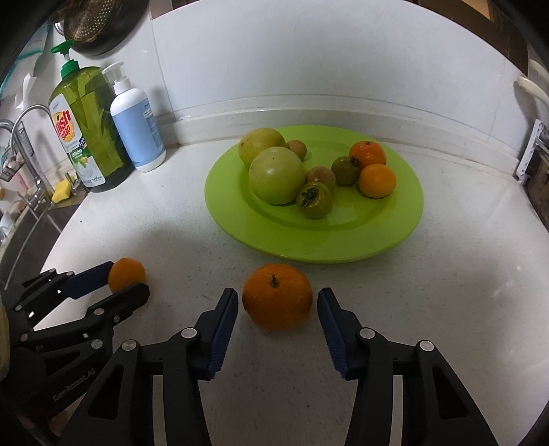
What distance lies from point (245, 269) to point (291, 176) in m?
0.08

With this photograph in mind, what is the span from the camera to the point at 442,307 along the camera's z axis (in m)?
0.12

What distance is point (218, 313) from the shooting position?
0.303ft

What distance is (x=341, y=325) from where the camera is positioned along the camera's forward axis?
8.2cm

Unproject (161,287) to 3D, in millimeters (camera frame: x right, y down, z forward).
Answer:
(-96, 42, 152)

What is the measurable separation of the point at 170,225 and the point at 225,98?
215 mm

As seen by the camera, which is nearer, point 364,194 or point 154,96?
point 364,194

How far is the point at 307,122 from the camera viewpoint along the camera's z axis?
278 mm

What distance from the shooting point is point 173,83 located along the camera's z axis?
244mm

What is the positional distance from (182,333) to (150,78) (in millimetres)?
380

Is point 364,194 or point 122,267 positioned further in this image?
point 364,194

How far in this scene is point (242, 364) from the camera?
114 mm

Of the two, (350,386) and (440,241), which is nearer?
(350,386)

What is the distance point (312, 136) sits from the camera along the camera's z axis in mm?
259

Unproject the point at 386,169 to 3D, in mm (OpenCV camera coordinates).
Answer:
(100, -61, 170)

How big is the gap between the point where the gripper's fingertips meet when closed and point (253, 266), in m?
0.04

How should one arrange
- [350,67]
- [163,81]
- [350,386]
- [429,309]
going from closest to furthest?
[350,386] → [429,309] → [350,67] → [163,81]

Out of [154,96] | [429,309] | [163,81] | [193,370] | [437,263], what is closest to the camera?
[193,370]

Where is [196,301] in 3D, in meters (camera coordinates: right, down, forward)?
(-0.060, 0.049, 0.143)

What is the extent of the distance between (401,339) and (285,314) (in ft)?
0.27

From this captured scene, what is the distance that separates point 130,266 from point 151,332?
54mm

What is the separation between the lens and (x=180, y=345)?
0.07 m

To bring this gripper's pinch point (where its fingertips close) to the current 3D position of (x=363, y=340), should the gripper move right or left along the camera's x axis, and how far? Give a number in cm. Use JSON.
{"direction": "right", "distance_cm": 3.2}

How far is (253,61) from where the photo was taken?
0.727 feet

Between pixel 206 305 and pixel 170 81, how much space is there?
1.107ft

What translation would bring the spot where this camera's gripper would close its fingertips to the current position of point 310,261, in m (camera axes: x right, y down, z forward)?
(0.021, -0.020, 0.007)

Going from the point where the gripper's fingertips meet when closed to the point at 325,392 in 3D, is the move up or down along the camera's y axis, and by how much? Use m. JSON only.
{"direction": "down", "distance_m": 0.057}
